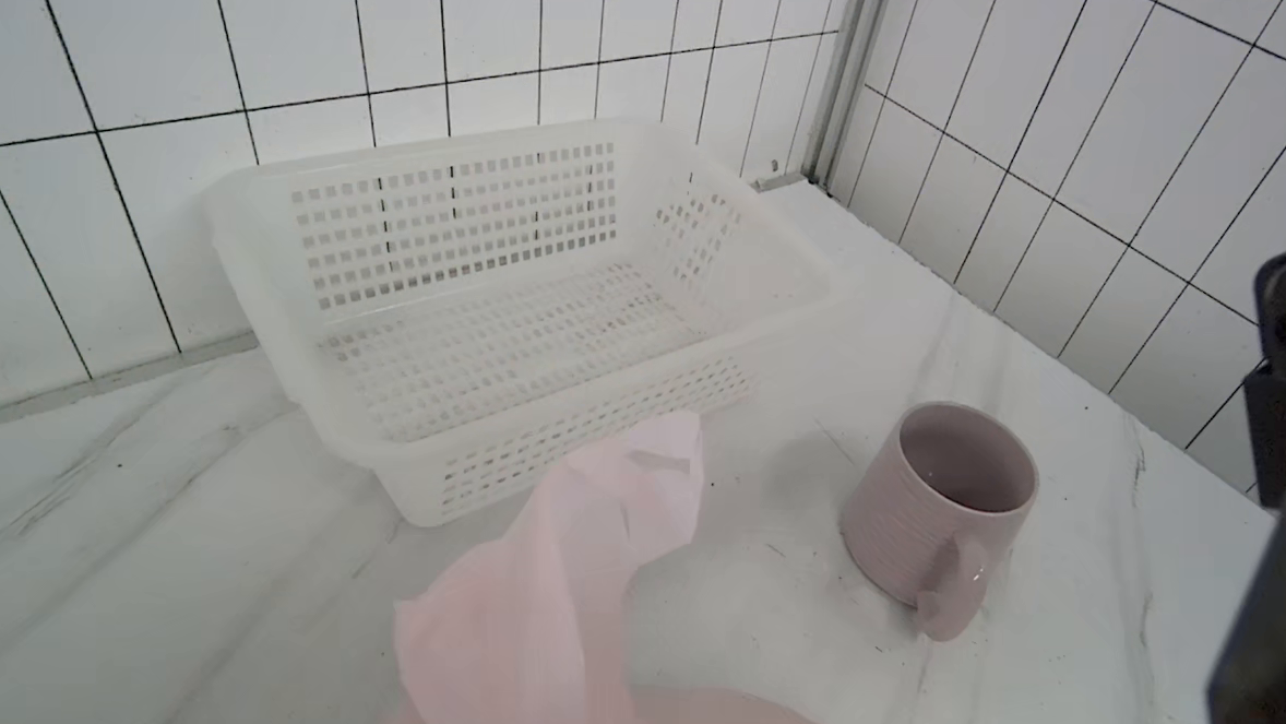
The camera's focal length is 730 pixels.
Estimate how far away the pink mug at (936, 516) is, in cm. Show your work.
Physical size ≈ 12.4 cm
Endpoints: (888, 594), (996, 420)
Apparent size = sqrt((996 - 888)^2 + (594 - 420)^2) = 205 px
Distance from the camera = focal length * physical size / apparent size = 730 * 12.4 / 205 = 44.2 cm
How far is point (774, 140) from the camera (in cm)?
82.1
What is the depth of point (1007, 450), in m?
0.463
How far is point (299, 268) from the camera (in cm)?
49.8
